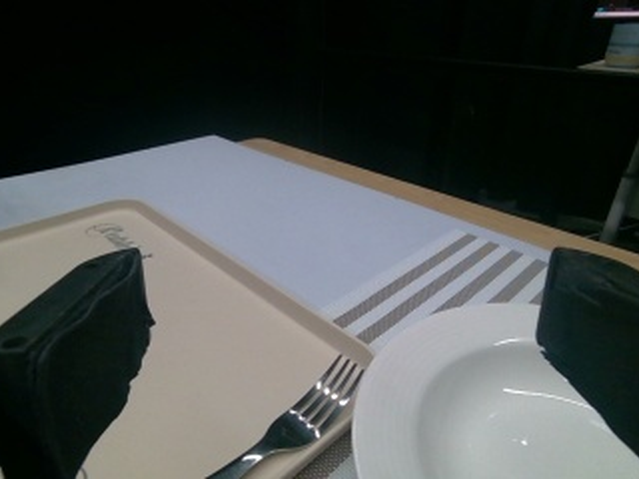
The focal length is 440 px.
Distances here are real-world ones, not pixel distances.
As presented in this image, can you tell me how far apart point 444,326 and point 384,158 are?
4.456 feet

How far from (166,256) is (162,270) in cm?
2.3

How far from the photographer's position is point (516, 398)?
9.70 inches

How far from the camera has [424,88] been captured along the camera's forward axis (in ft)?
4.938

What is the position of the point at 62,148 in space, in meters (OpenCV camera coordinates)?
(-0.503, -0.178, 0.827)

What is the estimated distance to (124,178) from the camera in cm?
56.4

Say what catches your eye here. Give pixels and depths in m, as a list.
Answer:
- white plate (478, 418): 0.234 m

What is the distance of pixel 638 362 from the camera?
69mm

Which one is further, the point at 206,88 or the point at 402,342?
the point at 206,88

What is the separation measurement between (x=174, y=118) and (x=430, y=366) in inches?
35.85

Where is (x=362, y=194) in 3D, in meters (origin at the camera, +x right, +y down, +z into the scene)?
(0.052, -0.055, 0.537)

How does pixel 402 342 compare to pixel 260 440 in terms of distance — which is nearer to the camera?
pixel 260 440

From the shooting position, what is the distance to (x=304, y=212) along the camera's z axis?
486 millimetres

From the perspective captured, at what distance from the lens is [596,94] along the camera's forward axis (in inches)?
56.83

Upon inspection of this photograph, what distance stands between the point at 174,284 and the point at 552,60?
1.601 meters

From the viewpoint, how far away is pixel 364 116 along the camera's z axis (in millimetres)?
1463

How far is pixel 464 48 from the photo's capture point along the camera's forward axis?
1.521 meters

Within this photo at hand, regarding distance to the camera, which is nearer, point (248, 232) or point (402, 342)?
point (402, 342)
